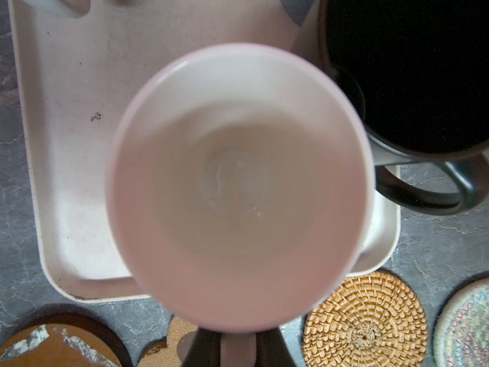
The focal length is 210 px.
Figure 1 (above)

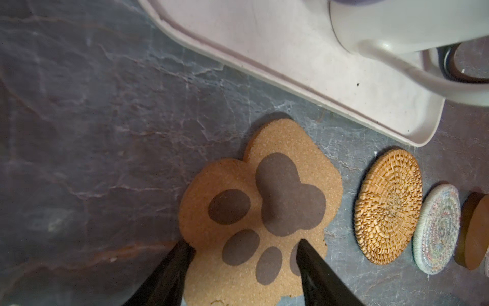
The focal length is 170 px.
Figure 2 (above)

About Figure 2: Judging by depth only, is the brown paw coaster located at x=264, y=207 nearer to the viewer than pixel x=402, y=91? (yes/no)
Yes.
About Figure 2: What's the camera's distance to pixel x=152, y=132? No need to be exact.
9 centimeters.
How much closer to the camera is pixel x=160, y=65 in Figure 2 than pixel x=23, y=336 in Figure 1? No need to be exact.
6 centimeters.
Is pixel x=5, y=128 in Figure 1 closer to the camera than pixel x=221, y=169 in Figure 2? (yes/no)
No.
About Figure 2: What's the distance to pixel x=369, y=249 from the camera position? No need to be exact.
16 centimeters.
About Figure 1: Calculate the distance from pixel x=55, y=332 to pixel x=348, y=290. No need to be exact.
23 centimeters.
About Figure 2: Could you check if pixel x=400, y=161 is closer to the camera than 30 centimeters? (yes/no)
Yes.
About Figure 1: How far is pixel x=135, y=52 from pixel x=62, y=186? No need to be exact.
11 centimeters.
